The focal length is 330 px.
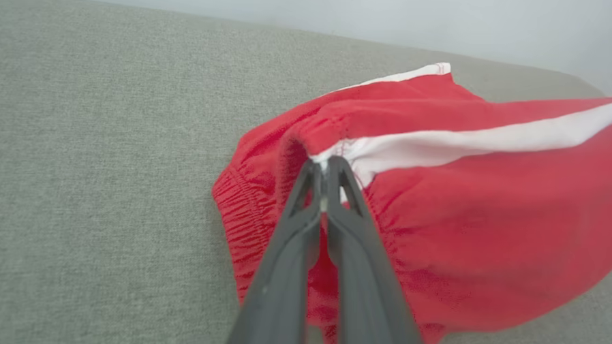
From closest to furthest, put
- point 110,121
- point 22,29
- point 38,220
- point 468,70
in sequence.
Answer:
1. point 38,220
2. point 110,121
3. point 22,29
4. point 468,70

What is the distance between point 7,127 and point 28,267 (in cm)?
9.3

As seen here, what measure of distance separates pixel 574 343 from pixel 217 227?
0.244 metres

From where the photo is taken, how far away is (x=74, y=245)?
0.540 feet

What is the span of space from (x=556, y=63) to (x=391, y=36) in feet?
1.390

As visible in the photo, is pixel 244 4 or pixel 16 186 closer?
pixel 16 186

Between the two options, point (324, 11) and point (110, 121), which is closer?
point (110, 121)

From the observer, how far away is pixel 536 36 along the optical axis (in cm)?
63.0

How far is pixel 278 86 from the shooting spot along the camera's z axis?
0.916ft

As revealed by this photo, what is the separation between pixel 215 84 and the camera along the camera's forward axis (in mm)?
261

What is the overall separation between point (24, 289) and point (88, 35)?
0.681 ft

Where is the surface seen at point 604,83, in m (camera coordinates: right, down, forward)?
(0.756, -0.223, 0.774)

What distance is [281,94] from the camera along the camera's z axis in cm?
27.3

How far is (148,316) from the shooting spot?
156 millimetres

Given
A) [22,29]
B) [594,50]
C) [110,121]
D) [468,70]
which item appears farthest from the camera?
[594,50]

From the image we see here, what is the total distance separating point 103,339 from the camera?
147 mm

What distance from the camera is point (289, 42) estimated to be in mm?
346

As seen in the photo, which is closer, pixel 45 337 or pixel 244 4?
pixel 45 337

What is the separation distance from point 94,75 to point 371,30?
451 millimetres

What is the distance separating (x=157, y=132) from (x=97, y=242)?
78 millimetres

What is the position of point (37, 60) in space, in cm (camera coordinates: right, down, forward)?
(-19.0, -7.9, 23.3)

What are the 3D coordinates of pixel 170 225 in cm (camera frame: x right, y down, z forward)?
(-7.2, 2.8, 18.2)

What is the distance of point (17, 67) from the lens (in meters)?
0.224
